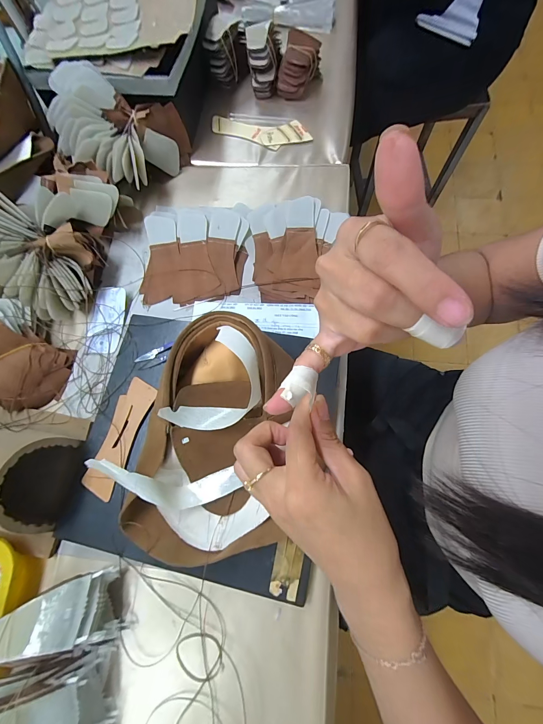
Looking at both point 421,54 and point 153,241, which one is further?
point 421,54

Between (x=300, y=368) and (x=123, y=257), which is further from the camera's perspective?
(x=123, y=257)

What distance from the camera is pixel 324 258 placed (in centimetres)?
17.8

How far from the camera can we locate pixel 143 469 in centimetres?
32.6

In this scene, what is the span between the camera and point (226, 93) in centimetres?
60.7

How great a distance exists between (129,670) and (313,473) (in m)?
0.371

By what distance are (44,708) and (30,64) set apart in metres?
0.825

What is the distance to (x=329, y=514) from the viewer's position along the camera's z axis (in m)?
0.175

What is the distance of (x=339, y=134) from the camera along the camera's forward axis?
1.831 feet

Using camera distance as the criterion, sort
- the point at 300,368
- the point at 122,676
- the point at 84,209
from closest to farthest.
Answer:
the point at 300,368
the point at 122,676
the point at 84,209

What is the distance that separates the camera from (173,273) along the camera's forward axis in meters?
0.476

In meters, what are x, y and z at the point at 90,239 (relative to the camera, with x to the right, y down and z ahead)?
(-0.264, -0.179, 0.444)

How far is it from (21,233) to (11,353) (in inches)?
6.59

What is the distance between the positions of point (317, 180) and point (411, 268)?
1.559ft

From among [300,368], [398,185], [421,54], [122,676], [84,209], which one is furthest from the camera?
[421,54]

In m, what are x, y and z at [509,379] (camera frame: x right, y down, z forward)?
(0.175, 0.013, 0.223)

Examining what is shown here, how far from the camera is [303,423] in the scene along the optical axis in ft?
0.657

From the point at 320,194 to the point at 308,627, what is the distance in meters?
0.620

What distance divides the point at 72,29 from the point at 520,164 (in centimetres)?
176.6

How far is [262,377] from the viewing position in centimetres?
34.3

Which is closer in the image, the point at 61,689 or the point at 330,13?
the point at 61,689

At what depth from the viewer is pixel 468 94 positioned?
0.801 meters

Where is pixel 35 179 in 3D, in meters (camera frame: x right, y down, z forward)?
(-0.349, -0.270, 0.451)
